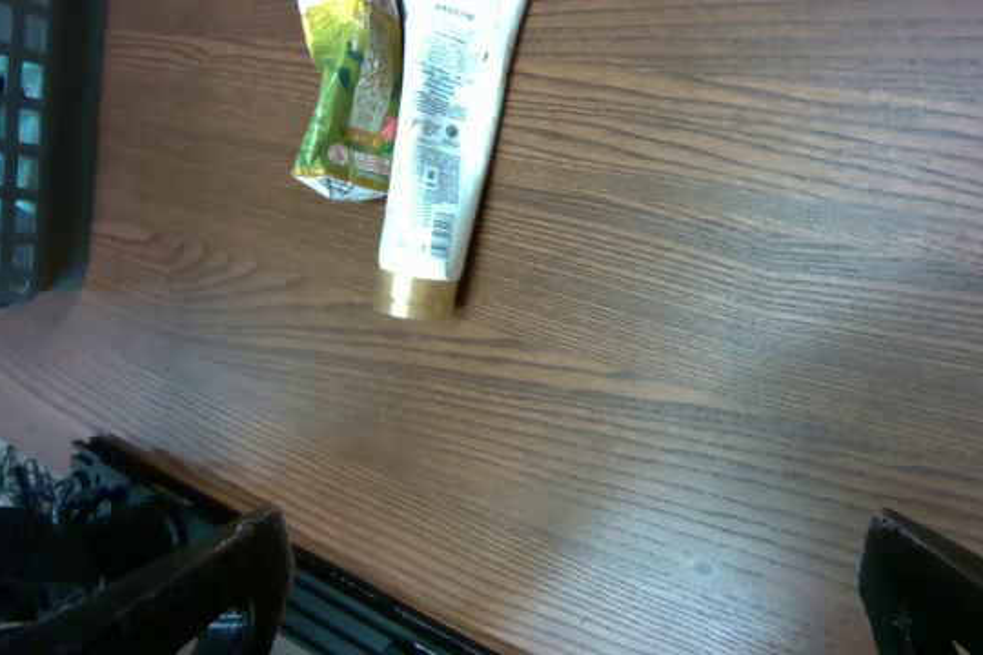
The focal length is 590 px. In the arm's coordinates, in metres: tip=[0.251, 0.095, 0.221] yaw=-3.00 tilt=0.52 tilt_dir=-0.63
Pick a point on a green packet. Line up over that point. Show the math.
Green packet: pixel (344, 135)
Where the gripper would land: (744, 362)
Error right in the picture ~ -0.229 m
Error up in the picture ~ 0.130 m
Picture right, in the arm's axes = (cos(yaw), sin(yaw)) = (cos(-3.00), sin(-3.00)) = (-0.990, -0.141)
Picture up, in the arm's axes = (-sin(yaw), cos(yaw)) = (0.141, -0.990)
Move = error right * picture right + error up * picture up = -0.229 * (-0.990, -0.141) + 0.130 * (0.141, -0.990) = (0.245, -0.096) m
Goal = tip + move = (0.251, 0.095) + (0.245, -0.096) = (0.496, -0.001) m
Length of the move = sqrt(0.245**2 + (-0.096)**2) = 0.263 m
Already lined up (within 0.02 m)? 0.263 >= 0.02, so no
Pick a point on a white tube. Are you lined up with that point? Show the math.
White tube: pixel (457, 30)
Where the gripper would land: (744, 362)
Error right in the picture ~ -0.151 m
Error up in the picture ~ 0.180 m
Picture right, in the arm's axes = (cos(yaw), sin(yaw)) = (cos(-3.00), sin(-3.00)) = (-0.990, -0.141)
Picture up, in the arm's axes = (-sin(yaw), cos(yaw)) = (0.141, -0.990)
Move = error right * picture right + error up * picture up = -0.151 * (-0.990, -0.141) + 0.180 * (0.141, -0.990) = (0.175, -0.157) m
Goal = tip + move = (0.251, 0.095) + (0.175, -0.157) = (0.426, -0.062) m
Length of the move = sqrt(0.175**2 + (-0.157)**2) = 0.235 m
Lined up (within 0.02 m)? 0.235 >= 0.02, so no
